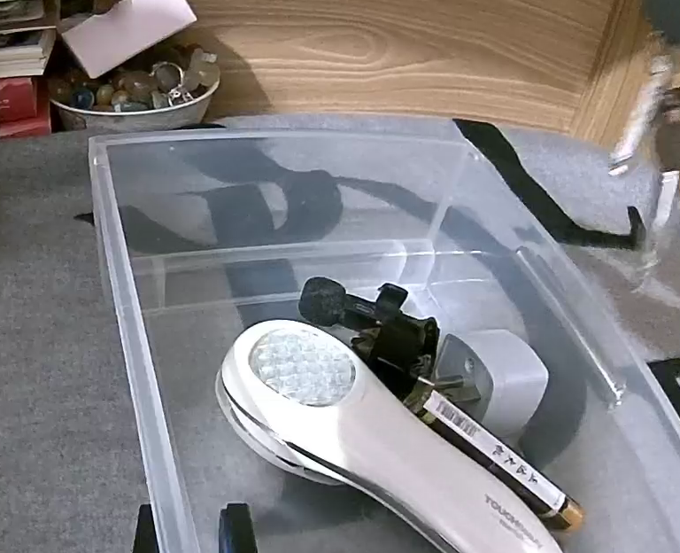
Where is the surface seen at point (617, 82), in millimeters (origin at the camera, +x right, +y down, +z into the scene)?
(304, -214, 502)

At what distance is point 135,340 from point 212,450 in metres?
0.081

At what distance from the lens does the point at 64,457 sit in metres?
0.163

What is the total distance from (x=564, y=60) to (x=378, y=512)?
513mm

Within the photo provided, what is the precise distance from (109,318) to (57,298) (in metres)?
0.027

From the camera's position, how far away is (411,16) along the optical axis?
42.7cm

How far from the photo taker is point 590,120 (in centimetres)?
54.9

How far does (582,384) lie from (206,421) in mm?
142

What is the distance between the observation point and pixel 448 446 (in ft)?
0.567

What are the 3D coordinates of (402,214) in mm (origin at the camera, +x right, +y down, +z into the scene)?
(30, -29, 254)

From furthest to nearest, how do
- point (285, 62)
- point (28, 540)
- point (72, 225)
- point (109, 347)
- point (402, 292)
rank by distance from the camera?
point (285, 62) → point (72, 225) → point (402, 292) → point (109, 347) → point (28, 540)

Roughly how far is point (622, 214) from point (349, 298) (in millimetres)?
327

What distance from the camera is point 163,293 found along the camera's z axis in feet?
0.725

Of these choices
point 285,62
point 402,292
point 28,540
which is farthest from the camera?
point 285,62

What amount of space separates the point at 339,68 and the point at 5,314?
33.4cm

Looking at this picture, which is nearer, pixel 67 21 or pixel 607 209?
pixel 67 21

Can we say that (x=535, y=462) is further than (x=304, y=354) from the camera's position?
Yes

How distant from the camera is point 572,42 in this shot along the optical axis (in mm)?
501

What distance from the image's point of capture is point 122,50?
27.9cm

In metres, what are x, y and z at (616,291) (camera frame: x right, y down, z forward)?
(0.190, 0.001, 0.338)

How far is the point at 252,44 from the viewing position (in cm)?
39.2

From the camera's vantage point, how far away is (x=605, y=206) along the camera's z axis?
0.426 m
